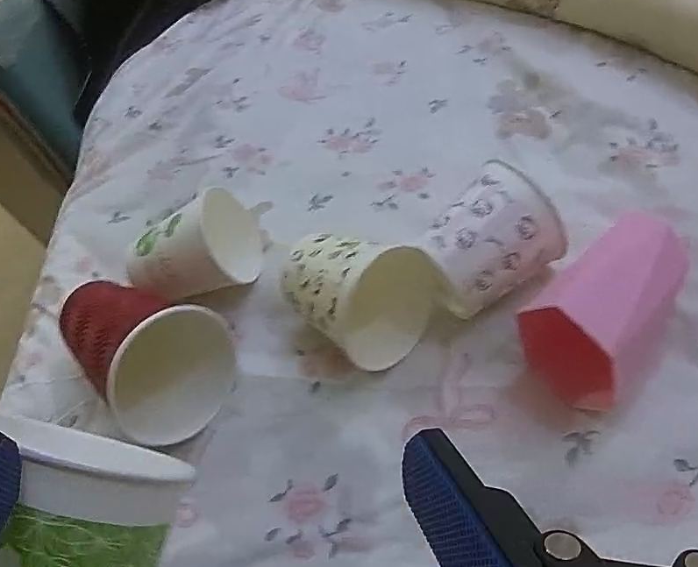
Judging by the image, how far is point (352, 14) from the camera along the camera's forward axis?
572 millimetres

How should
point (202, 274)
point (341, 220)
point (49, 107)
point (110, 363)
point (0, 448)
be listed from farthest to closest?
point (49, 107) > point (341, 220) > point (202, 274) > point (110, 363) > point (0, 448)

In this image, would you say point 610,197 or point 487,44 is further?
point 487,44

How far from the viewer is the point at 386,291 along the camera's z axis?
27.9cm

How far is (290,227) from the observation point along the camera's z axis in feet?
1.313

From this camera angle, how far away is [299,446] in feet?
0.953

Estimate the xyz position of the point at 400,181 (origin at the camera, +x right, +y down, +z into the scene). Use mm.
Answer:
(40, -74, 395)

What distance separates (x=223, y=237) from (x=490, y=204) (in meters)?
0.173

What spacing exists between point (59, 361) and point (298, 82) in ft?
1.141

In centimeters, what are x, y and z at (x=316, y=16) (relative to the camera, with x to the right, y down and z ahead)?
(-2.4, -31.5, 58.6)

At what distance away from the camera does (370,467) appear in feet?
0.895

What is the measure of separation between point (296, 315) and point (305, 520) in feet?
0.439

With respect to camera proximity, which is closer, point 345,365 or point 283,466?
point 283,466

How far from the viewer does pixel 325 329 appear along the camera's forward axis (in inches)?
11.36

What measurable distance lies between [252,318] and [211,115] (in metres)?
0.268

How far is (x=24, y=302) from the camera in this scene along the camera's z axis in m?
1.249

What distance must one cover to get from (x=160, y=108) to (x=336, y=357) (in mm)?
394

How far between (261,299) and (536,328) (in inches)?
7.39

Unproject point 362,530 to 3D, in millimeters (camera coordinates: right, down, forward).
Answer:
(12, 123, 252)

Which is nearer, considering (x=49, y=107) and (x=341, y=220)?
(x=341, y=220)

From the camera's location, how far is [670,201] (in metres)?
0.297

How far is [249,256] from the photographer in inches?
14.63

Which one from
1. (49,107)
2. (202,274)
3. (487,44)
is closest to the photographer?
(202,274)
